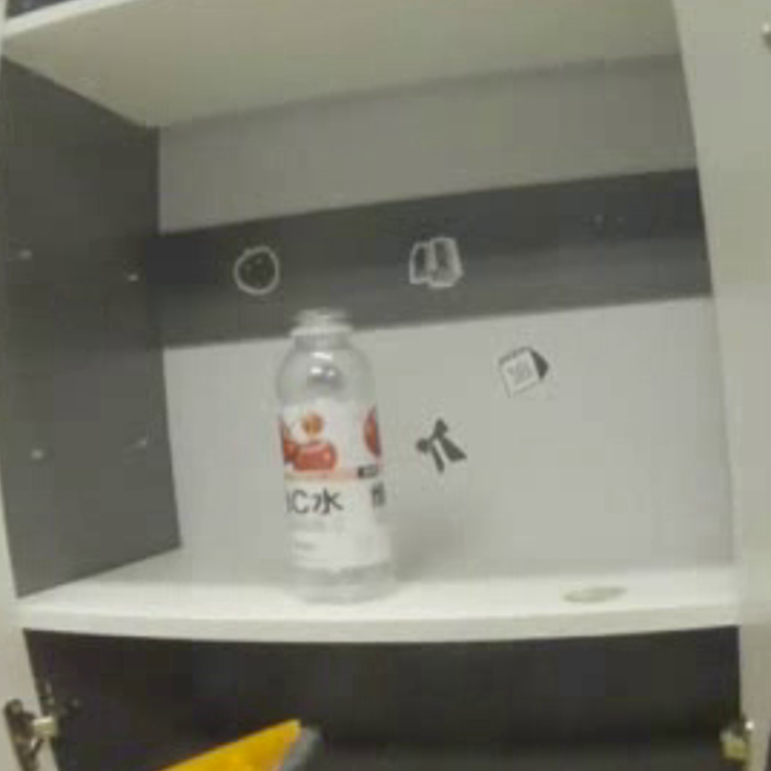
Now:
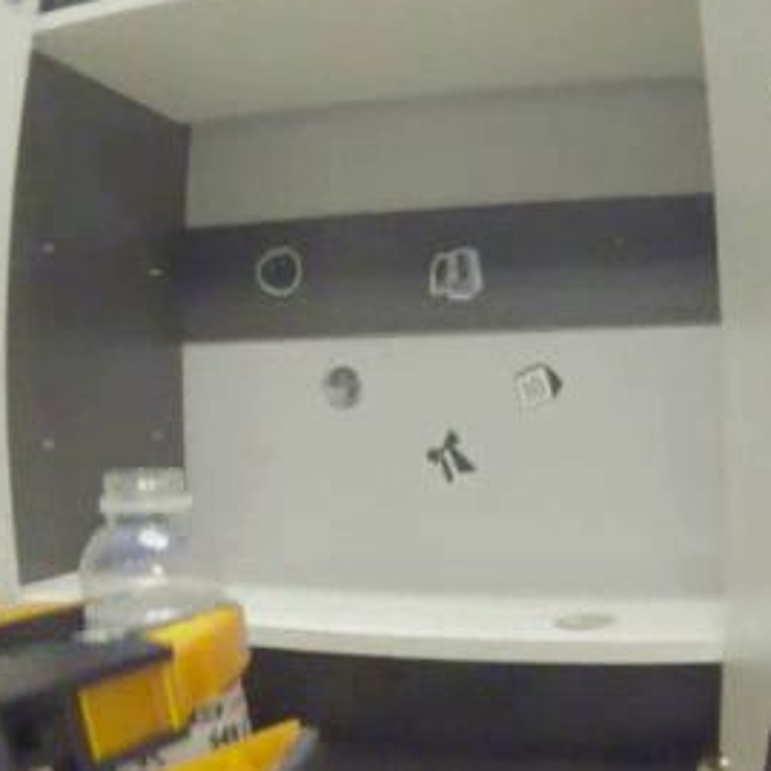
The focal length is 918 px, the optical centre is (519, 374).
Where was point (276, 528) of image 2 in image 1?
[268, 525]
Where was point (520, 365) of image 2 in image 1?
[504, 350]
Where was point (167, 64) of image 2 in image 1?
[136, 66]
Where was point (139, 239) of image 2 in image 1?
[114, 243]
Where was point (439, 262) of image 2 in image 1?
[417, 251]
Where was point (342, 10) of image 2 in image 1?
[310, 0]
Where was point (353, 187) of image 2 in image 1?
[327, 182]
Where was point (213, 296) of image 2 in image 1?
[191, 299]
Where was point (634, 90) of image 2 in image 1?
[606, 71]
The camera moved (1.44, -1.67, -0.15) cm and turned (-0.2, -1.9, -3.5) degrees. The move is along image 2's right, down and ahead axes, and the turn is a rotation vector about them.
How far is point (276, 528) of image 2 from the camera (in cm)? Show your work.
Match in image 1: (268, 525)
Lens distortion: too large to triangulate
Depth ≈ 81.0 cm
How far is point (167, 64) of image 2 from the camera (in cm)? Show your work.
Match in image 1: (136, 66)
Lens distortion: too large to triangulate
Depth ≈ 62.8 cm
